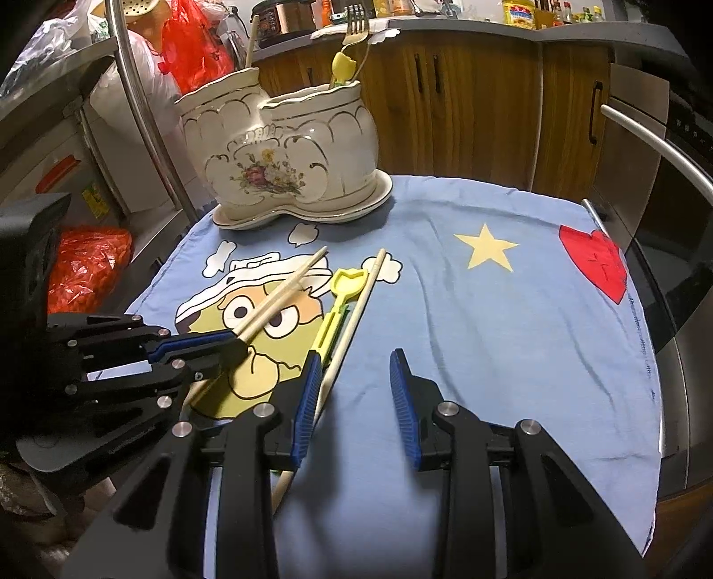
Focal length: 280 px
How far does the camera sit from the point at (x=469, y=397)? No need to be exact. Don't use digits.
One hundred twenty-two millimetres.
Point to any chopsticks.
(x=285, y=293)
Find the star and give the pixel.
(x=485, y=247)
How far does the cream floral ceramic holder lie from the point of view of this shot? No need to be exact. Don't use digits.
One hundred eighty-six millimetres.
